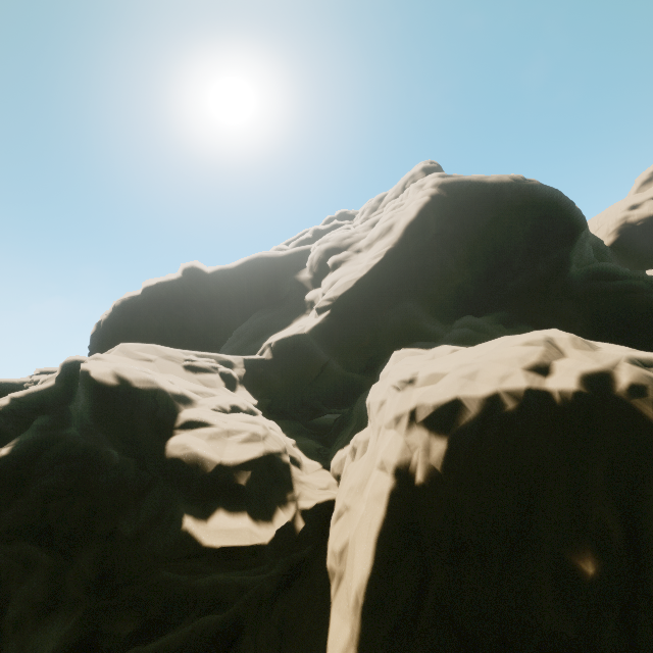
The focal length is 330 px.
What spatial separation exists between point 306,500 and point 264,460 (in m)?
1.75

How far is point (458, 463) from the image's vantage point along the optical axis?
25.5ft

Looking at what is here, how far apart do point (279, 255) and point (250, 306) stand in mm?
5858

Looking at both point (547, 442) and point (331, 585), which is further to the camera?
point (331, 585)

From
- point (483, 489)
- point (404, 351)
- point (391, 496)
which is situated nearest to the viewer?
point (483, 489)

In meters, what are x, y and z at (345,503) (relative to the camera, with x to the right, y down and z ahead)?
(0.53, 4.93, 9.09)

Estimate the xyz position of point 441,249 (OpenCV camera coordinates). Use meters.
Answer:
(7.65, -5.13, 21.75)

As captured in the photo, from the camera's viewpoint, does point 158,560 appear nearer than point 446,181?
Yes

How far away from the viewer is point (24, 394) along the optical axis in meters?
10.6

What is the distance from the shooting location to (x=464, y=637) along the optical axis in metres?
6.23

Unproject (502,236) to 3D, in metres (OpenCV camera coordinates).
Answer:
(11.03, -5.66, 20.47)

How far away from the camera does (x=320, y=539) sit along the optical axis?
9.84 m

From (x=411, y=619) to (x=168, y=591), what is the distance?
5.98 metres

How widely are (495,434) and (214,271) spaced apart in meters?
30.9

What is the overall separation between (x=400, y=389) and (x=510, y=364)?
3.16 meters

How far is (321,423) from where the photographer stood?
1764cm

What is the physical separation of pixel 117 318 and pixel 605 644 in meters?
38.2

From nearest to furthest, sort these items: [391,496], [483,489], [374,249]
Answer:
[483,489] < [391,496] < [374,249]

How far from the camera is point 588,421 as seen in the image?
7.25 metres

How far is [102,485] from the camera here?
816cm

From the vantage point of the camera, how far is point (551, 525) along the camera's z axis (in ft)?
20.4

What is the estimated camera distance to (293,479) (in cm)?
1007

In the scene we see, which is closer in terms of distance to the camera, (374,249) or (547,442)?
(547,442)
